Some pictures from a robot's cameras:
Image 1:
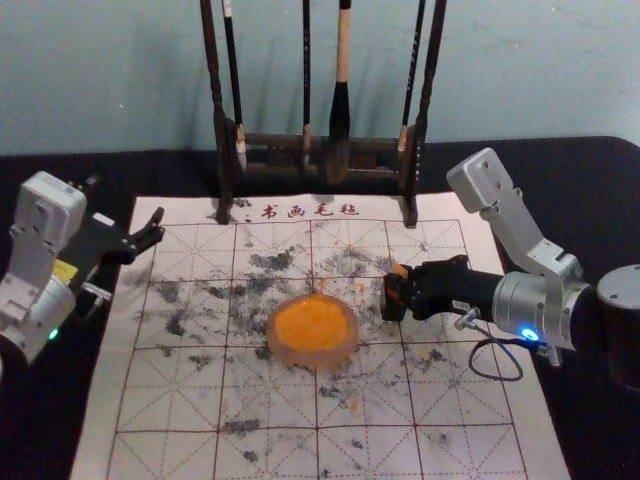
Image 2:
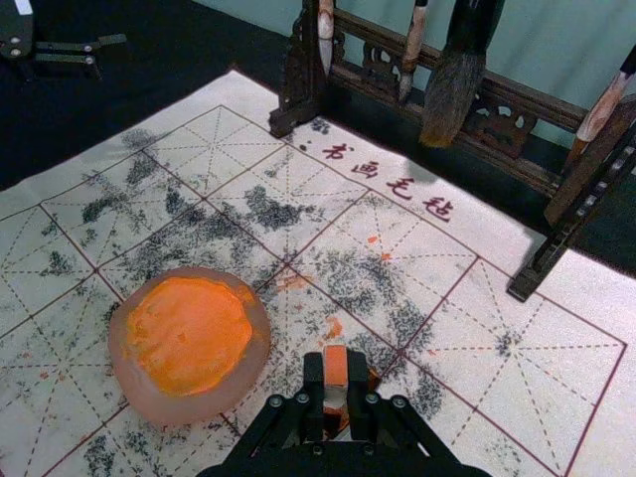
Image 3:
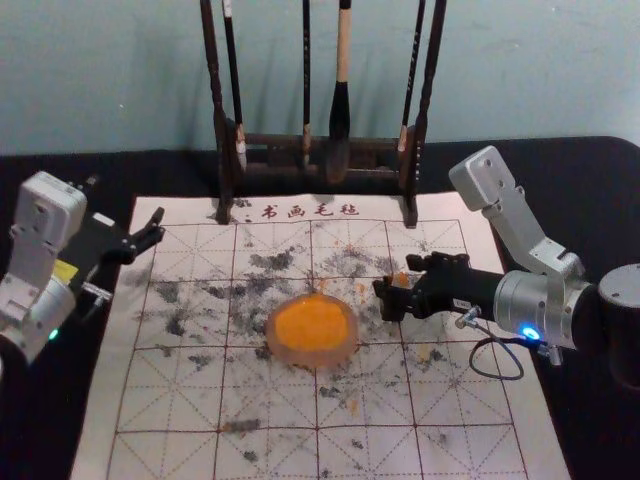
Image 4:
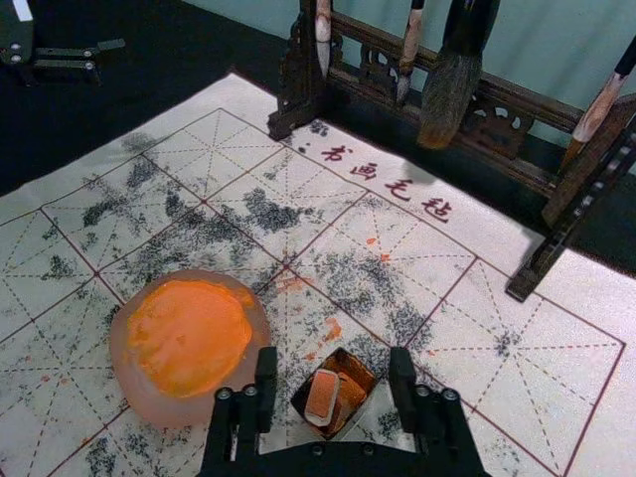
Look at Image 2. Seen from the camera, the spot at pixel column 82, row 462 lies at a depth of 20.9 cm.
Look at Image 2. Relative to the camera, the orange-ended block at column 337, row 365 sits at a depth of 14.9 cm.
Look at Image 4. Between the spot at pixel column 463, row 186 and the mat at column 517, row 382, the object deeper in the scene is the spot at pixel column 463, row 186.
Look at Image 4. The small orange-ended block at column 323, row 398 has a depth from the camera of 16.4 cm.
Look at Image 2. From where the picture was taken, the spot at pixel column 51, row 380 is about 23.6 cm away.
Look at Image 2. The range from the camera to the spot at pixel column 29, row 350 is 24.9 cm.
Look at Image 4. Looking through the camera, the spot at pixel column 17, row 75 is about 25.8 cm away.
